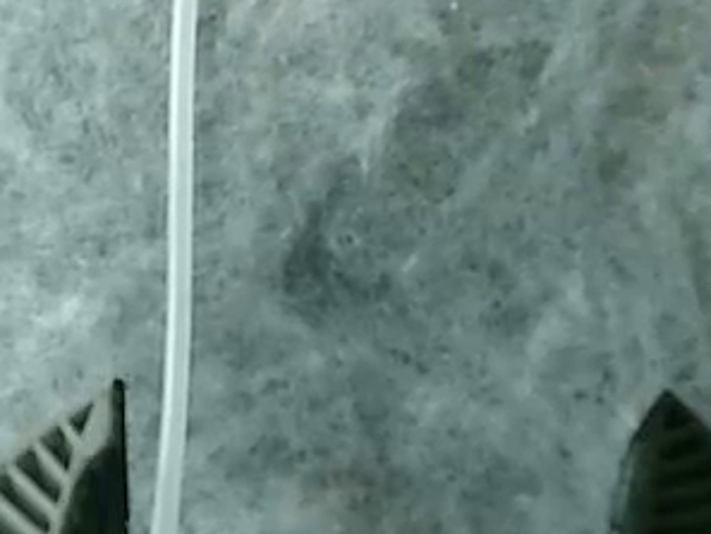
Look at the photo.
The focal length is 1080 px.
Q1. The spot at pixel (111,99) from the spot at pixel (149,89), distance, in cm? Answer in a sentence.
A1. The Euclidean distance from the spot at pixel (111,99) to the spot at pixel (149,89) measures 0.5 centimetres.

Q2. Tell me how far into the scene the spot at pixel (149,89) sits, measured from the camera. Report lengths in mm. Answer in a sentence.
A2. The range from the camera to the spot at pixel (149,89) is 132 millimetres.

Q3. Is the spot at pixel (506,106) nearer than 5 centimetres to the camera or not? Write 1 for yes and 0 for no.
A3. 0

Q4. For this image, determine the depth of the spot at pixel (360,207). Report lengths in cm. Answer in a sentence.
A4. The distance from the camera to the spot at pixel (360,207) is 13.0 centimetres.

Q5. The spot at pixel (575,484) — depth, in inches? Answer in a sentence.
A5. The distance between the lens and the spot at pixel (575,484) is 5.0 inches.

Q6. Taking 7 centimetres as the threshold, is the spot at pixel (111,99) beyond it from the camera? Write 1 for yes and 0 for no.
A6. 1

